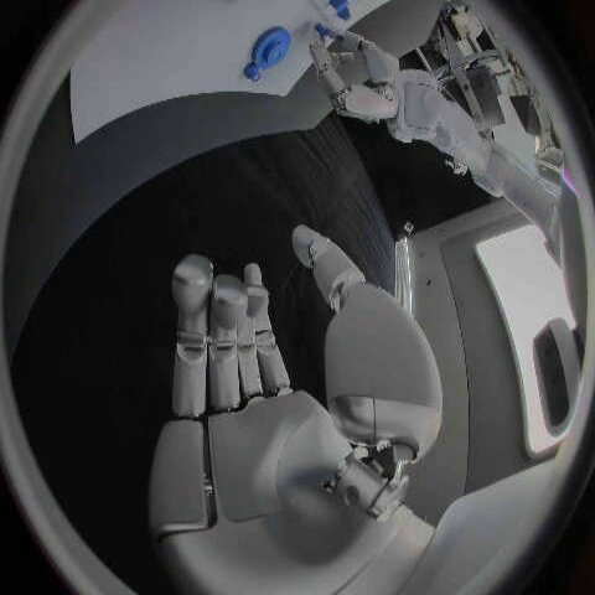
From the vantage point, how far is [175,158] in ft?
0.712

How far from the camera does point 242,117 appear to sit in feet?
0.890

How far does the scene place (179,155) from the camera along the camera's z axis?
220mm

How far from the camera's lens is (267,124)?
0.378 metres

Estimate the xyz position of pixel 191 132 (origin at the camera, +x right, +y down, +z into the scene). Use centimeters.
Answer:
(-17.2, -22.4, 19.8)

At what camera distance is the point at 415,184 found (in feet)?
7.579

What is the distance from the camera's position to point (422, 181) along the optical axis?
2.259 m

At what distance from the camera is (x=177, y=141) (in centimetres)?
19.0

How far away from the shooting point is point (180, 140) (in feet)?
0.633

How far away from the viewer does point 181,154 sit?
22.4cm
